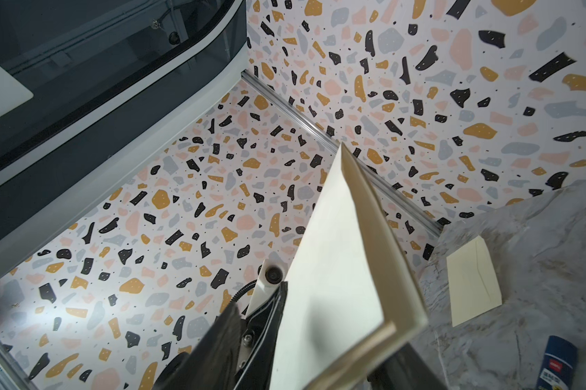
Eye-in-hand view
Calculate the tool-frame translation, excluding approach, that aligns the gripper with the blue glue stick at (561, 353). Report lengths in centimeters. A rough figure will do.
right 33 centimeters; down 22 centimeters

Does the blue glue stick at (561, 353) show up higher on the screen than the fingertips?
no

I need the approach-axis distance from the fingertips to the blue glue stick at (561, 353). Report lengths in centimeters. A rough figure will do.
10 centimeters

